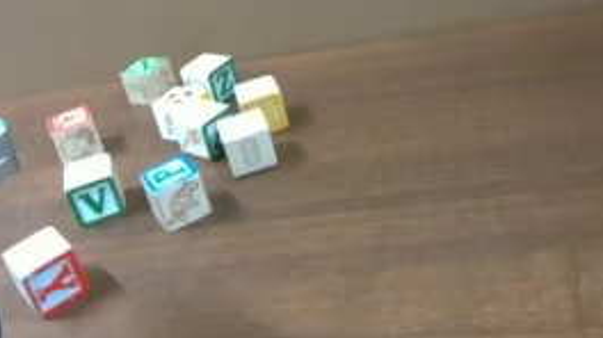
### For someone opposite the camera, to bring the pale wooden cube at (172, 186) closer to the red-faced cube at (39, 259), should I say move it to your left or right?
Right.

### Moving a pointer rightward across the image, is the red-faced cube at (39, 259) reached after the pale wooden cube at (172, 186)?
No.

